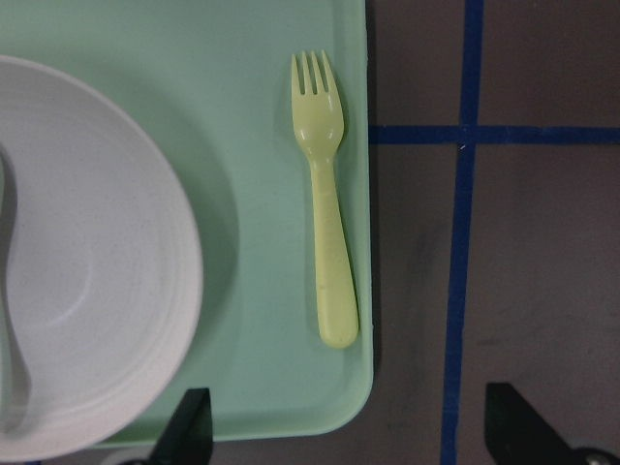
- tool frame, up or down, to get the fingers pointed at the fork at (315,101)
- Up
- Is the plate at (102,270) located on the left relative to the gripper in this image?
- Yes
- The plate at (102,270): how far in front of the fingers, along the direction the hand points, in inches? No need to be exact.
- 3 inches
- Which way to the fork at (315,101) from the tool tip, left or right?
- Left
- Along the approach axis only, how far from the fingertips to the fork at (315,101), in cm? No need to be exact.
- 8 centimeters
